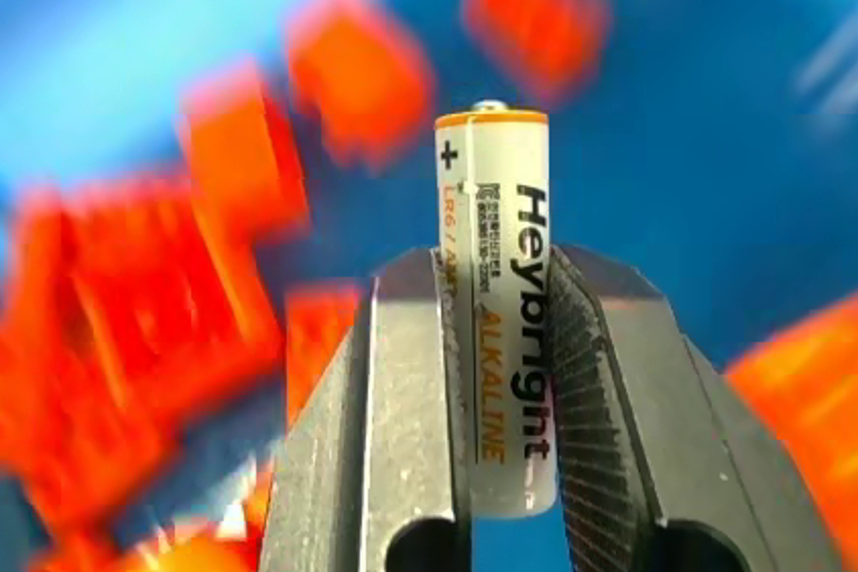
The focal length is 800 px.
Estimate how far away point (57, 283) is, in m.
0.189
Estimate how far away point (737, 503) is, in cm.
6.0
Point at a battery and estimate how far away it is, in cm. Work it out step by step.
Pixel: (493, 304)
Opposite edges: (491, 106), (501, 517)
Size in pixels = sqrt((501 - 491)^2 + (517 - 106)^2) = 411 px
Actual size ≈ 4.8 cm
Depth = focal length * actual size / size in pixels = 800 * 4.8 / 411 = 9.3 cm
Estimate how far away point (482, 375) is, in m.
0.094
